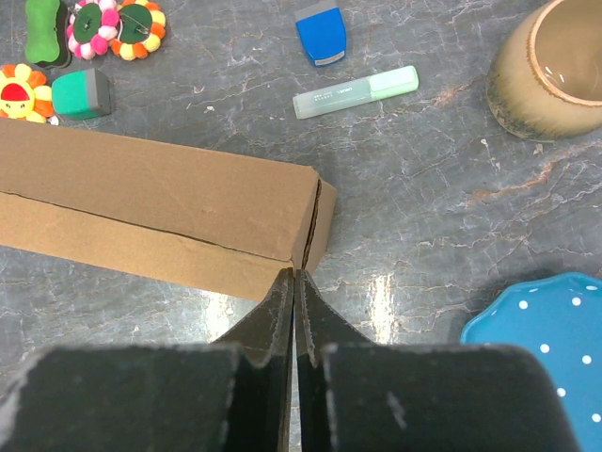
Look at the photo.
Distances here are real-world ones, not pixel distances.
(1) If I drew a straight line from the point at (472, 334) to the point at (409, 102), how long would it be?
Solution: about 21.9 cm
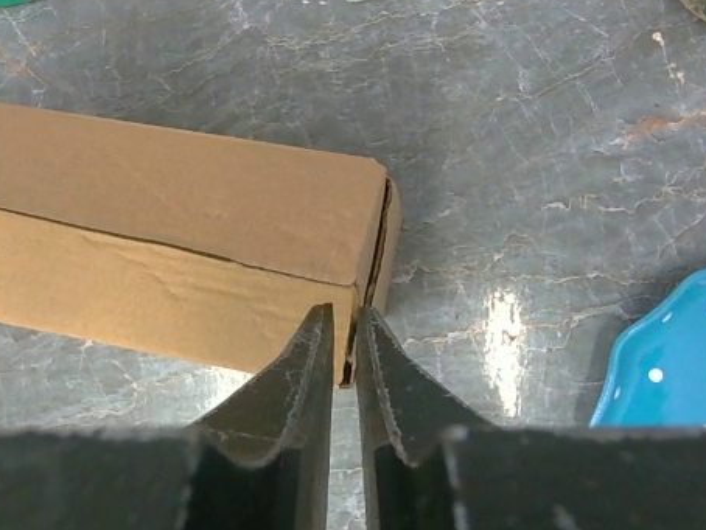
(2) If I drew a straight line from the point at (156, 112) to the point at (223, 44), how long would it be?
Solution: about 5.9 cm
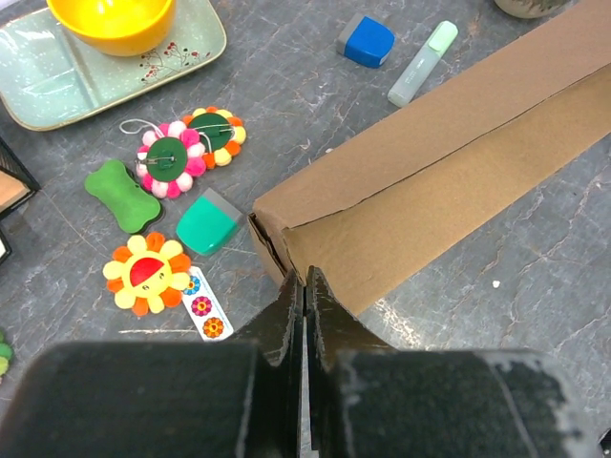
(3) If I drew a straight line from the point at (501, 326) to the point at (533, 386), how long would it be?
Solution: about 35.0 cm
